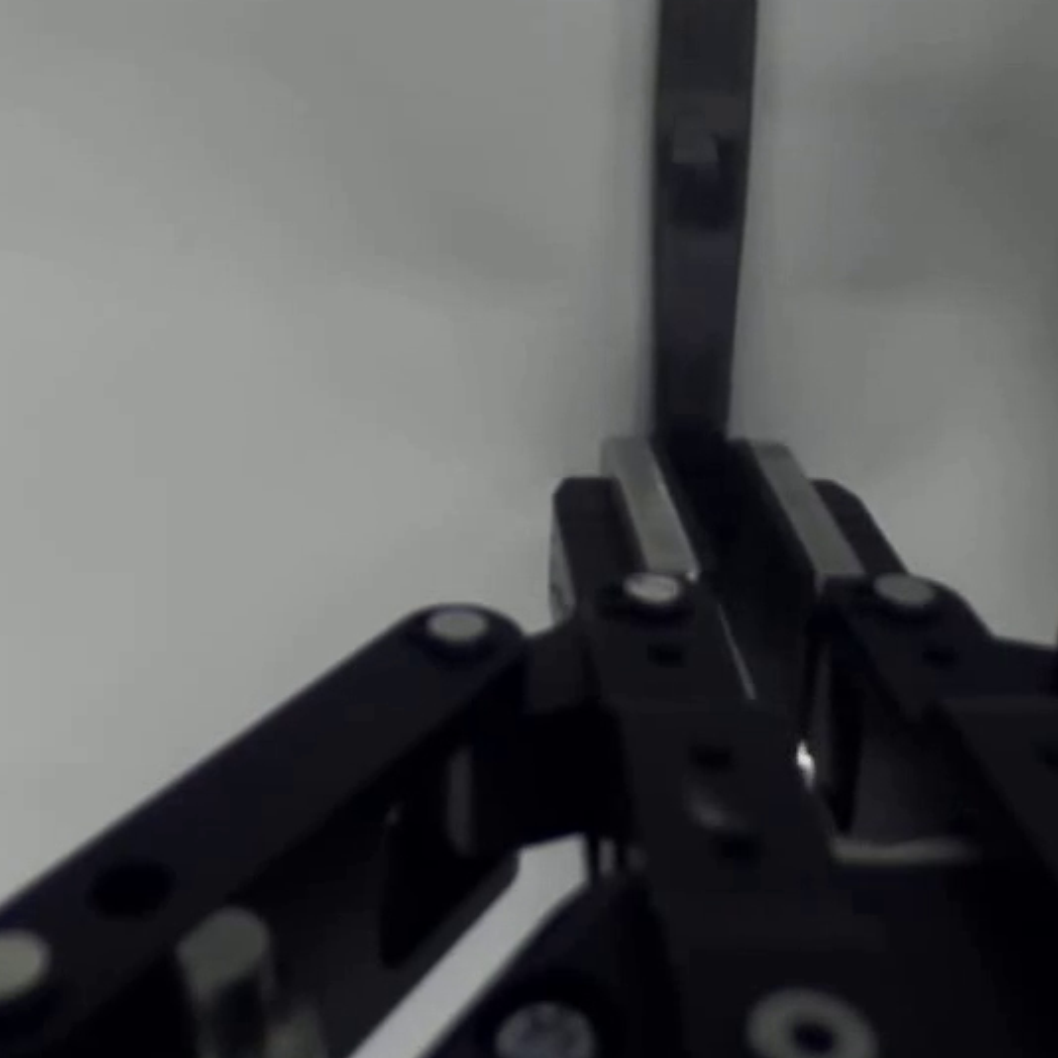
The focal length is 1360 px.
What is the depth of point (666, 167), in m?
0.162
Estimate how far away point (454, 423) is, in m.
0.171
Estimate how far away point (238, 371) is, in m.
0.171
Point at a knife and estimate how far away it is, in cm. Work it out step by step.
Position in the image: (710, 10)
Opposite edges: (654, 84), (753, 88)
Apparent size = sqrt((753 - 654)**2 + (88 - 84)**2) = 99 px
Real size ~ 1.2 cm
Distance from the camera = focal length * real size / apparent size = 1360 * 1.2 / 99 = 16.5 cm
